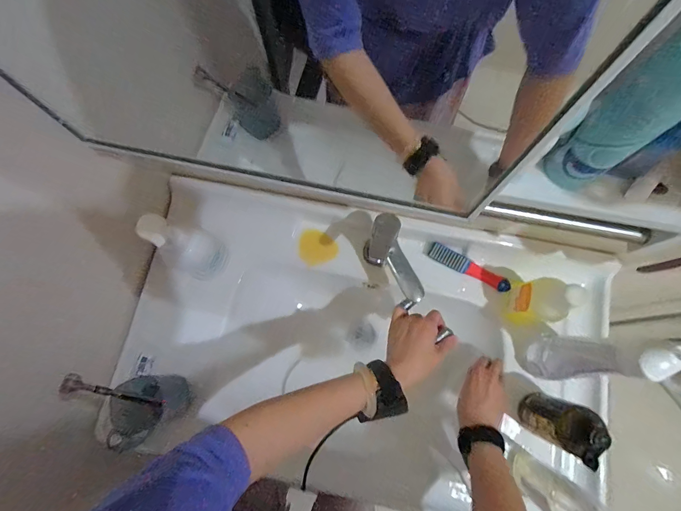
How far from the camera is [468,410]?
51.1cm

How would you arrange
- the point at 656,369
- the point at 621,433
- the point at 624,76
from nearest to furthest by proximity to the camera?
1. the point at 624,76
2. the point at 656,369
3. the point at 621,433

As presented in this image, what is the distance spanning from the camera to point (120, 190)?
1.692ft

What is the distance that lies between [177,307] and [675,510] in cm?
196.5

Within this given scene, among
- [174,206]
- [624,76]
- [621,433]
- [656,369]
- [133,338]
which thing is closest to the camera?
[624,76]

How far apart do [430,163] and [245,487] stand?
1.518 ft

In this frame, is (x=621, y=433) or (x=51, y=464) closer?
(x=51, y=464)

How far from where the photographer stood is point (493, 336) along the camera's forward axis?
58.5 cm

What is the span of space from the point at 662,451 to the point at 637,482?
0.585ft

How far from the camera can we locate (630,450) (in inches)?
55.02

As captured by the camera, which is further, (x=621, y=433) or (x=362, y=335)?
(x=621, y=433)

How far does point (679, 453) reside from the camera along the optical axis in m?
1.28

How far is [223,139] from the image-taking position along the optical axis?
67.2cm

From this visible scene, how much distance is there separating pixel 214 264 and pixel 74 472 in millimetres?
333

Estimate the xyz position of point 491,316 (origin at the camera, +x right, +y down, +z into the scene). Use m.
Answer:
(0.269, 0.109, 0.588)

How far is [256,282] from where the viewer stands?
0.63 metres

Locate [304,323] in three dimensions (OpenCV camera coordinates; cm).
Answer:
(-7.5, 13.8, 67.5)

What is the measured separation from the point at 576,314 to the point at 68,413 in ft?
2.56

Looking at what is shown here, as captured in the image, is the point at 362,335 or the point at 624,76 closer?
the point at 624,76

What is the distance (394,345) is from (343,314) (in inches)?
9.56

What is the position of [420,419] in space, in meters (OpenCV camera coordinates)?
(0.143, 0.292, 0.586)

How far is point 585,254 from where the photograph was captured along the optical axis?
543 mm

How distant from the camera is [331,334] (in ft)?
2.24
